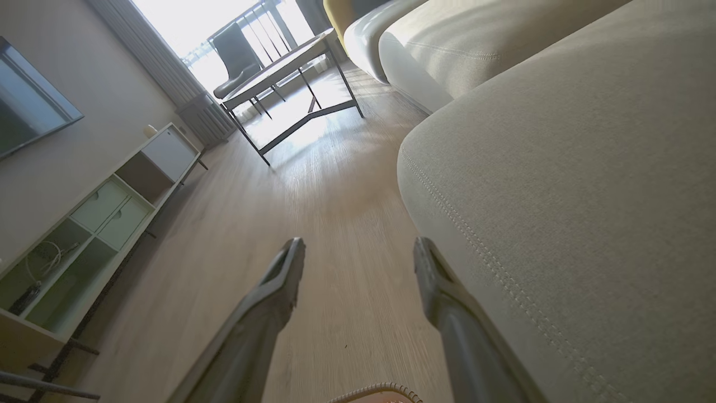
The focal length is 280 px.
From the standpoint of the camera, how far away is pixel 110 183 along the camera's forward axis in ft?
5.080

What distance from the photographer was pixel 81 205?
1.379m

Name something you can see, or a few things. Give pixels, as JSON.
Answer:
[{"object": "grey sofa", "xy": [560, 139]}]

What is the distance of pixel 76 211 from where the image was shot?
1.343 metres

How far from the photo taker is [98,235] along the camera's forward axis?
137.8cm

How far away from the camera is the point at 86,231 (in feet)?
4.417

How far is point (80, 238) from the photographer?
1346 mm
